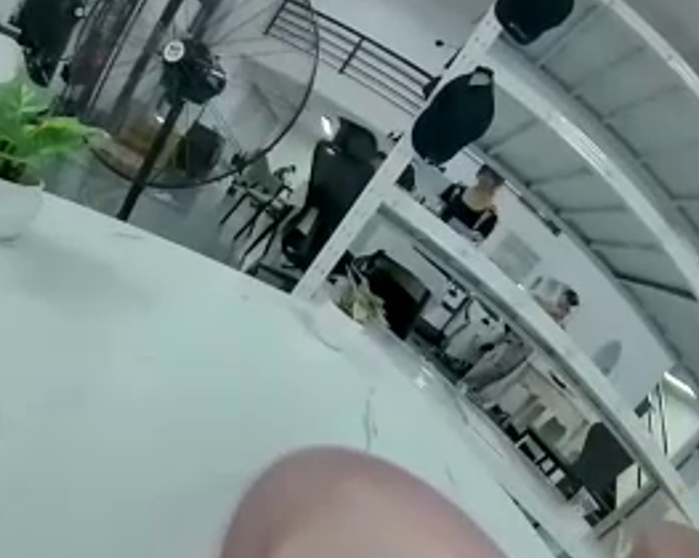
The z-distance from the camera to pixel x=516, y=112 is 116 centimeters.
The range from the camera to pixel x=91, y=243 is 29 centimeters.
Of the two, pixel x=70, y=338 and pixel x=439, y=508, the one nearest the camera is pixel x=70, y=338.
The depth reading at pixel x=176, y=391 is 19 centimeters.
